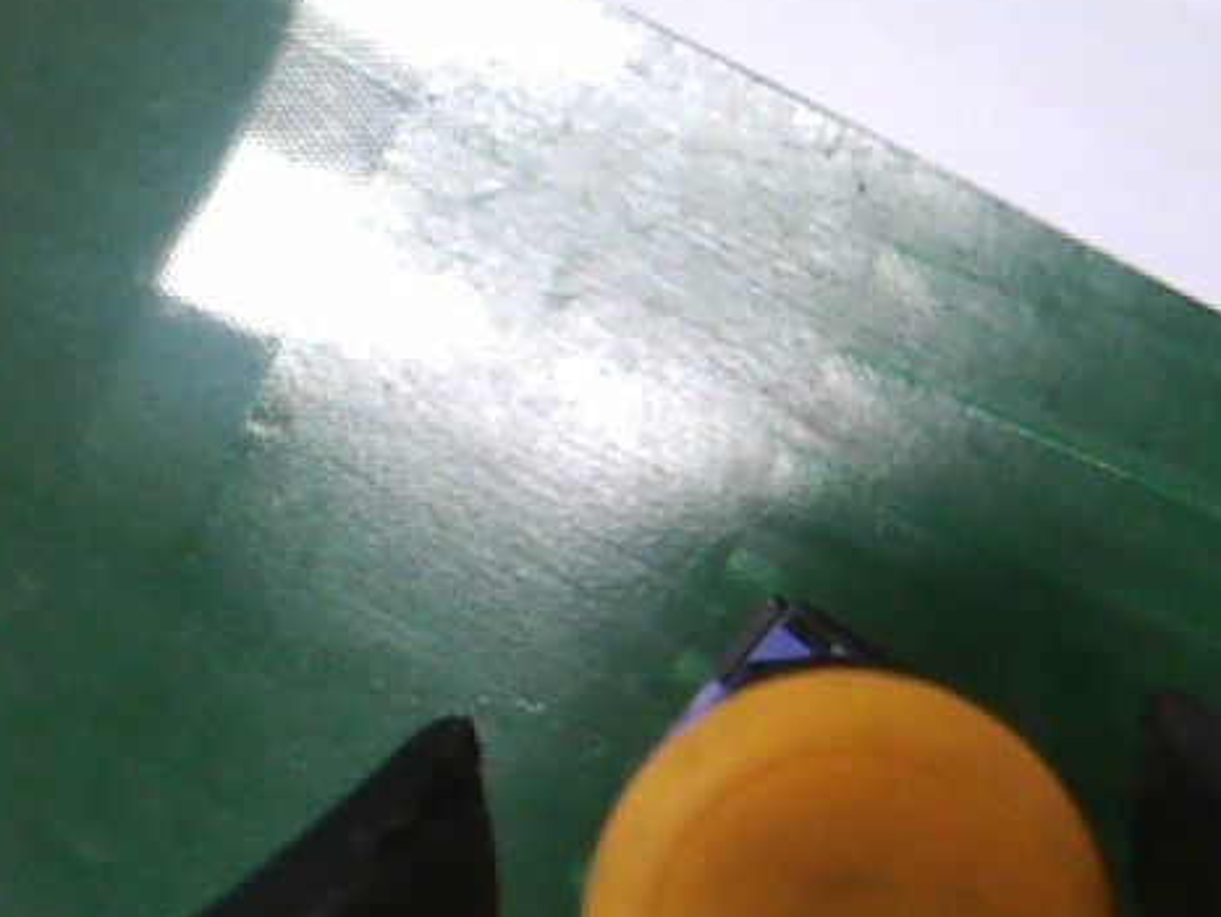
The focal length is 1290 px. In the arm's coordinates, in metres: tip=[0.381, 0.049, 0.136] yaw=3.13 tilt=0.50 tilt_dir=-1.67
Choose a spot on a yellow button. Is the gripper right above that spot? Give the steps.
Yellow button: at (847, 910)
Where the gripper would land: (834, 809)
Gap right in the image ≈ 0.000 m
Gap up in the image ≈ -0.006 m
Image right, in the arm's axes = (cos(yaw), sin(yaw)) = (cos(3.13), sin(3.13)) = (-1.000, 0.012)
Image up, in the arm's axes = (-sin(yaw), cos(yaw)) = (-0.012, -1.000)
Move = gap right × image right + gap up × image up = 0.000 × (-1.000, 0.012) + (-0.006) × (-0.012, -1.000) = (0.000, 0.006) m
New position = tip + move = (0.381, 0.049) + (0.000, 0.006) = (0.381, 0.055) m
Length of the move = √(0.000² + 0.006²) = 0.006 m
Lined up (within 0.02 m)? 0.006 < 0.02, so yes
